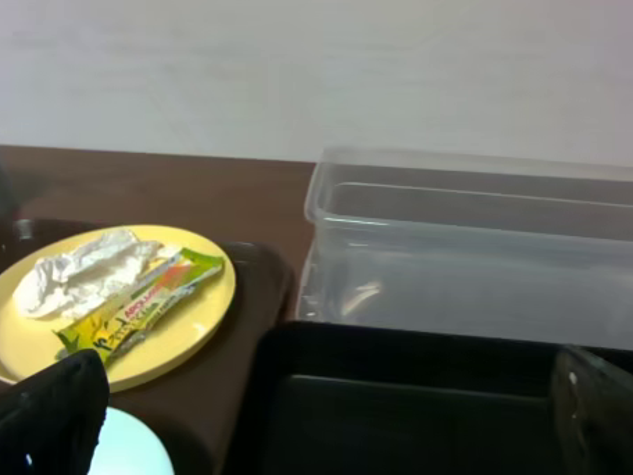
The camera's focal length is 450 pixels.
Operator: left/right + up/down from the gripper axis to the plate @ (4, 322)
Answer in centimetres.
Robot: left 23.0 centimetres, then down 12.9 centimetres
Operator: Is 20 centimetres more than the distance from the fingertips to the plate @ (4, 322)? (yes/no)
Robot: no
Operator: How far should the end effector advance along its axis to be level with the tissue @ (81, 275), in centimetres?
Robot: about 22.8 centimetres
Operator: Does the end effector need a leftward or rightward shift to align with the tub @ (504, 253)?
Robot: right
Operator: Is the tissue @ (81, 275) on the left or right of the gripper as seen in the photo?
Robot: left
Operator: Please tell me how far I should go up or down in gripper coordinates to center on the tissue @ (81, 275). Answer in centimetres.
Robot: down 11.2 centimetres
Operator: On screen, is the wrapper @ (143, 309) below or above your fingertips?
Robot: above
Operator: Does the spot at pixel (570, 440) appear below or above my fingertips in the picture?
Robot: below
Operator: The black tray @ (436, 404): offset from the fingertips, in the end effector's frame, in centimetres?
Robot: right 7.4 centimetres, then down 15.2 centimetres, then forward 14.0 centimetres
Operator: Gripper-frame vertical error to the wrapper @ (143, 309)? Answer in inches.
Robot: down 4.8 inches
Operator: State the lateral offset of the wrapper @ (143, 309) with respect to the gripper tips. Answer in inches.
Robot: left 5.1 inches
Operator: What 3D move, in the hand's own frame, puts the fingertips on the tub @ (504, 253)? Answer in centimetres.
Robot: right 15.5 centimetres, then down 11.0 centimetres, then forward 26.5 centimetres
